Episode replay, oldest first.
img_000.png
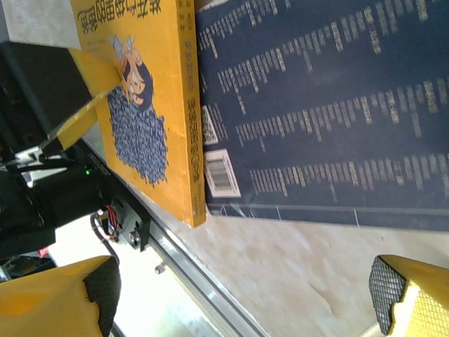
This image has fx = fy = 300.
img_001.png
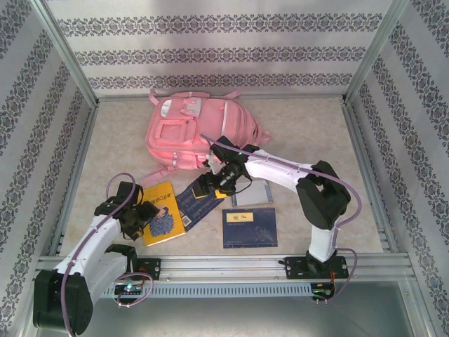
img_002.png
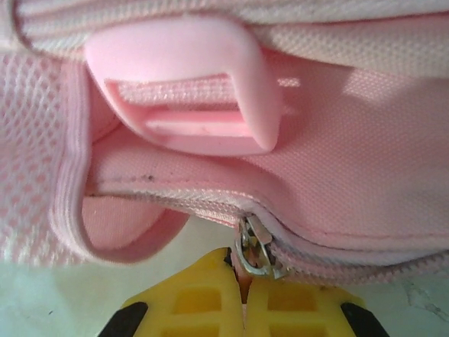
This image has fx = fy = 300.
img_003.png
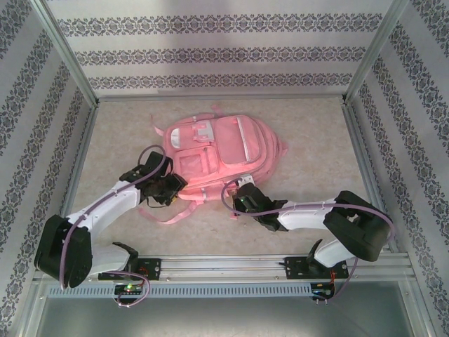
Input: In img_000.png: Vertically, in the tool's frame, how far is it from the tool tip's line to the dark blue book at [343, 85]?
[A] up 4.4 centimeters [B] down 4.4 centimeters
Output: A
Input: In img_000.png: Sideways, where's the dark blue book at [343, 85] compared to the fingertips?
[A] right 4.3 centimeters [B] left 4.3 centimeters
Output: A
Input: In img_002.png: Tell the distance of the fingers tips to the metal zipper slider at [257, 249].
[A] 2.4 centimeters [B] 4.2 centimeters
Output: A
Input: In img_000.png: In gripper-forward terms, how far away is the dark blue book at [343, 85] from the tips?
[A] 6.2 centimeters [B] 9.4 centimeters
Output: A
